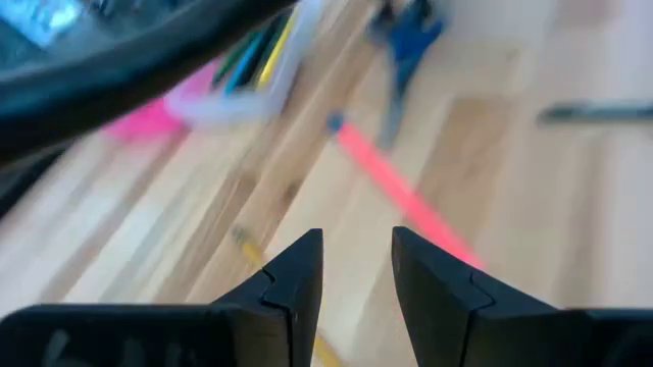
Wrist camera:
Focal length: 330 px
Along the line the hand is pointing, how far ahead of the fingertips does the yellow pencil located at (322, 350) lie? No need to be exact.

2 in.

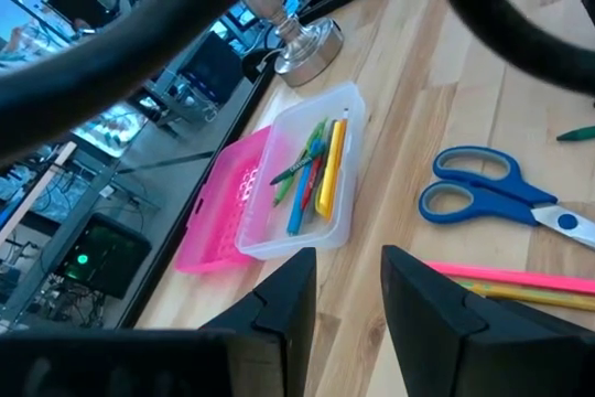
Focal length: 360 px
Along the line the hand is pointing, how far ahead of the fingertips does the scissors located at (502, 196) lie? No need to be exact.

6 in.

